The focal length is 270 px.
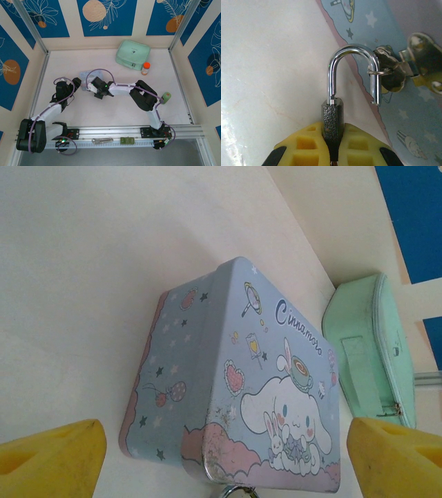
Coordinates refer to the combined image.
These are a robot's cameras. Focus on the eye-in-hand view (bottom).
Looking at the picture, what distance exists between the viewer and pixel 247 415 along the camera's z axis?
5.70 inches

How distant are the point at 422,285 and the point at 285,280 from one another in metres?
0.364

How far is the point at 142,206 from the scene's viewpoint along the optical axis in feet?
0.700

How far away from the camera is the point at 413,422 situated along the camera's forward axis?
1.576ft

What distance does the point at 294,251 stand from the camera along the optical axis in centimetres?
43.8

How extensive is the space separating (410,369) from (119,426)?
619 millimetres

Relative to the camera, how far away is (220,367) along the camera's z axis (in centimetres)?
13.6

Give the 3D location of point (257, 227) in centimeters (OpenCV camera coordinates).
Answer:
(4.7, -13.6, 35.4)

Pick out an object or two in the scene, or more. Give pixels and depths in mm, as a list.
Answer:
- pale blue tin (275, 387): 172 mm

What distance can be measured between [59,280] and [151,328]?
0.214 feet

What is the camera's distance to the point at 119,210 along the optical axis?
0.196 metres

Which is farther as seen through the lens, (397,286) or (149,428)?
(397,286)

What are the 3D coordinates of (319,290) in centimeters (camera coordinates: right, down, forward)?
(18.1, -7.6, 49.8)

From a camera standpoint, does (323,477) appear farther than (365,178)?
No

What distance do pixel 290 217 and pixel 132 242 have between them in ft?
1.095

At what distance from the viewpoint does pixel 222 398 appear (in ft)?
0.433

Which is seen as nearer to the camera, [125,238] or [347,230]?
[125,238]

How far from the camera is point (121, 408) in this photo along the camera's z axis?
170 millimetres
